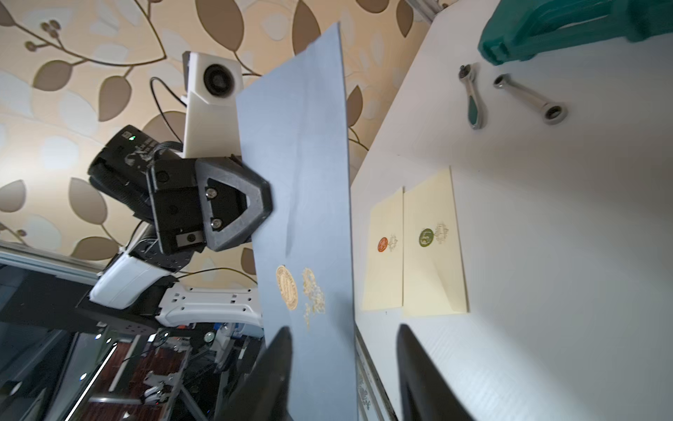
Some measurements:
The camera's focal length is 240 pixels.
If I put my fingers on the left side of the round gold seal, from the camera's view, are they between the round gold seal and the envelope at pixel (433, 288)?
no

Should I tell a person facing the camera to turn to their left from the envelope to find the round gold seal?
no

